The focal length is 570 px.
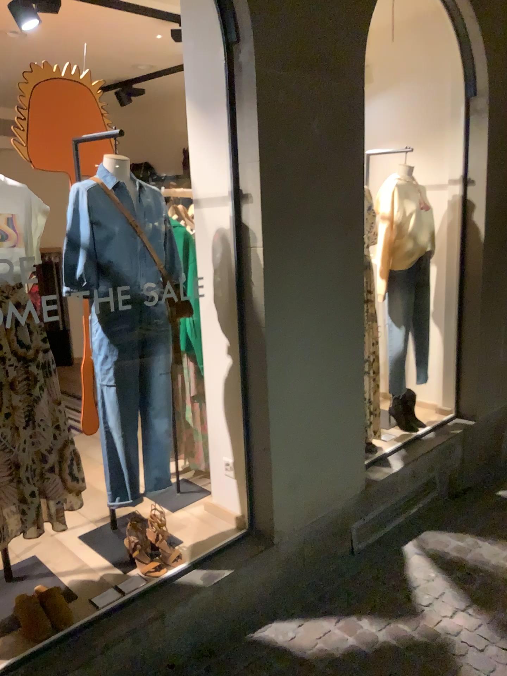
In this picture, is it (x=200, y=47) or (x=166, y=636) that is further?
(x=200, y=47)

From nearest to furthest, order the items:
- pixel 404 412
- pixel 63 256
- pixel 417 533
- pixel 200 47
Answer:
1. pixel 63 256
2. pixel 200 47
3. pixel 417 533
4. pixel 404 412

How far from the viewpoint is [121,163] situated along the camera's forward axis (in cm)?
218

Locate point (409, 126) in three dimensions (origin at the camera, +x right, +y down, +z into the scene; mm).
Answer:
(1053, -1367, 3793)

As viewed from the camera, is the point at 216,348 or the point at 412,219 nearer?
the point at 216,348

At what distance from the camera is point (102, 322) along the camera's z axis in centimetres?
208

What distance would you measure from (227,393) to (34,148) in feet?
4.38

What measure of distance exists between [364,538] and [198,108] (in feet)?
7.43

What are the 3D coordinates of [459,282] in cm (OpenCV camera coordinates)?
(133, -31, 363)

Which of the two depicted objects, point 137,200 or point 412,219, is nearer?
point 137,200

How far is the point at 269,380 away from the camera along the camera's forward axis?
92.6 inches

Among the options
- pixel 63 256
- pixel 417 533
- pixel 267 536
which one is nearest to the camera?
pixel 63 256

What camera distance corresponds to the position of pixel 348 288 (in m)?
2.64

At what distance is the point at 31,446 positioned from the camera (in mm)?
1871

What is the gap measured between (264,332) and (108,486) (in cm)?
88

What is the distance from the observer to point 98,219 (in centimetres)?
202

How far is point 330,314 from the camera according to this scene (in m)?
2.57

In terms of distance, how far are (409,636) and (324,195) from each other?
185 centimetres

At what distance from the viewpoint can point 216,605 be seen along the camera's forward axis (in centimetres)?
228

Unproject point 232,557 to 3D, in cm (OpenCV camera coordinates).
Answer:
(-8, 95, 238)

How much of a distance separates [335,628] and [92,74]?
11.6 feet

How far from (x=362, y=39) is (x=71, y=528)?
101 inches

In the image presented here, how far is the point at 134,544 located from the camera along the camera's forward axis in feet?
7.73
